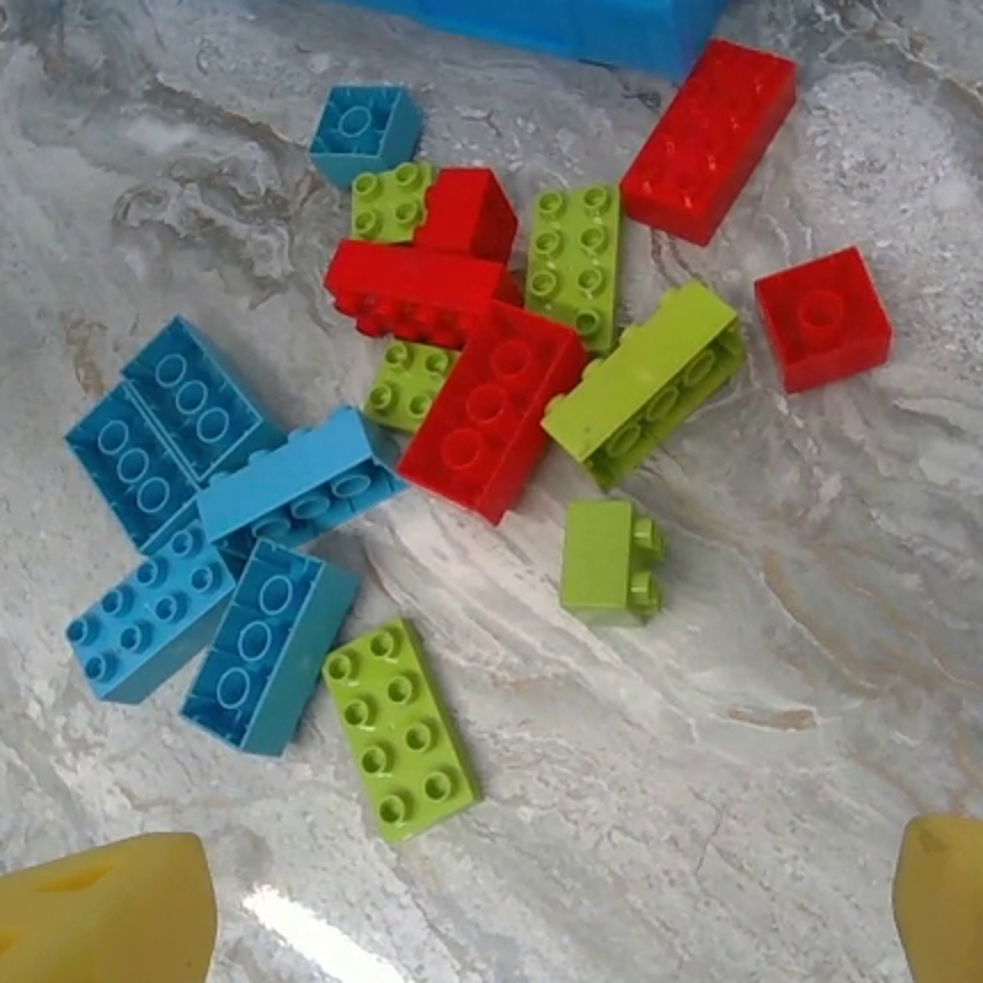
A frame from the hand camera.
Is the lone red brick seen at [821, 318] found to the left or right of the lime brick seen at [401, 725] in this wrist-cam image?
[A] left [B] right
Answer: B
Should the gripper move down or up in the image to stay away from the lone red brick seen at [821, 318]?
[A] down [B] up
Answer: A
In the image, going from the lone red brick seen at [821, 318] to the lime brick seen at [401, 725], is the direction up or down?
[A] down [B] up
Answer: A
